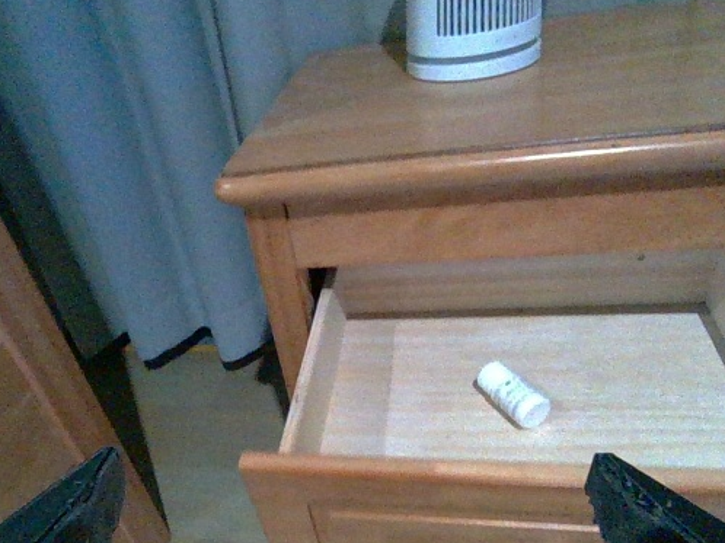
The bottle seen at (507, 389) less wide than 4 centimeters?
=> yes
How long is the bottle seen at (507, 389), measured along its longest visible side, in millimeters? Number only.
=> 62
